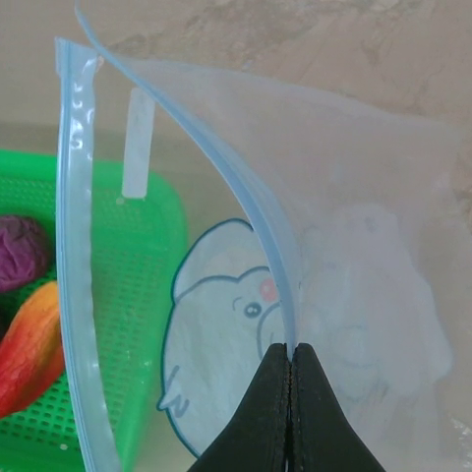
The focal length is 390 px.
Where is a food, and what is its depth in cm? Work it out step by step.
Position in the image: (12, 246)
Opposite edges: (13, 215), (13, 288)
Span in pixels = 288 - 215 = 73 px
Real span ≈ 6.3 cm
Distance = focal length * real span / span in pixels = 390 * 6.3 / 73 = 33.7 cm
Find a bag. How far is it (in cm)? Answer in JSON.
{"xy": [349, 256], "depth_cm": 34.0}
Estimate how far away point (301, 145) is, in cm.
38.0
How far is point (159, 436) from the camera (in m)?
0.32
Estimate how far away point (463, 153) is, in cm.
36.0
